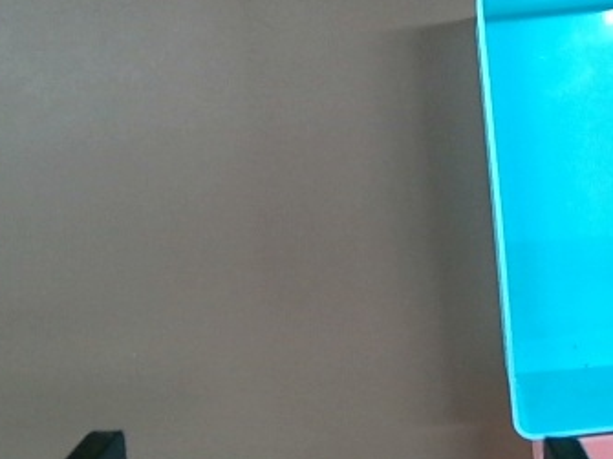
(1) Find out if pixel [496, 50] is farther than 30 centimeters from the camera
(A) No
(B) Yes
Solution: (B)
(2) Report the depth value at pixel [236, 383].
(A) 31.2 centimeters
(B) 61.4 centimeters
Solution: (B)
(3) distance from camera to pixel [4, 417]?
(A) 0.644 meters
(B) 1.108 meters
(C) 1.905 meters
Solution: (A)
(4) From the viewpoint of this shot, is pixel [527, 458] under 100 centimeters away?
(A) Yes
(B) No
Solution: (A)
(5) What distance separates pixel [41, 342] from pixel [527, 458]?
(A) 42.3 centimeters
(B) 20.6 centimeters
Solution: (A)
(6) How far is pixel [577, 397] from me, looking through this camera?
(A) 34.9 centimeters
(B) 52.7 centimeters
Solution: (B)
